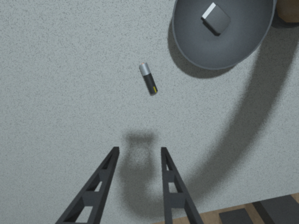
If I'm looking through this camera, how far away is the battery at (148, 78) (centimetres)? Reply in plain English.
Somewhere near 32.0 centimeters.
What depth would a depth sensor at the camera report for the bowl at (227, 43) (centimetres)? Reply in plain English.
That's 30.1 centimeters.
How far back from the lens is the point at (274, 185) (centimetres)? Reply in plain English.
Looks like 44.9 centimeters.
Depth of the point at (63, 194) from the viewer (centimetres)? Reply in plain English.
The point at (63, 194) sits about 48.7 centimeters away.
